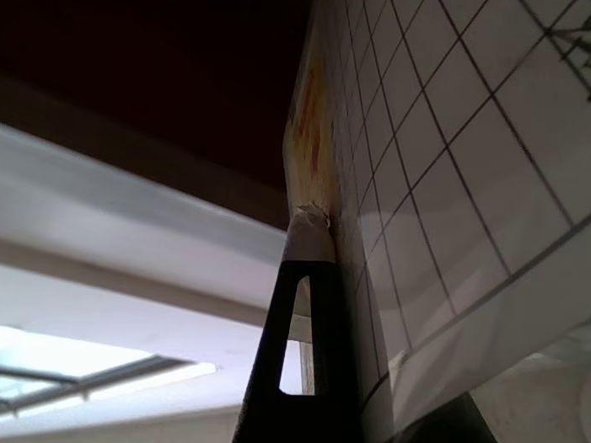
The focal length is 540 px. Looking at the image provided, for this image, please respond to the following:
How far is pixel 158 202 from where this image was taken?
0.67m

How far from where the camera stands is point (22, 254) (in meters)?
0.83

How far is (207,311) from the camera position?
1.02m

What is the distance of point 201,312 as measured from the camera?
39.79 inches

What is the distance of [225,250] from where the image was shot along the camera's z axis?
800 mm

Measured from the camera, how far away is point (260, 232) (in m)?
0.73

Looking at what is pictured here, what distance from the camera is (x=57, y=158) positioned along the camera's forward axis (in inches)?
23.24
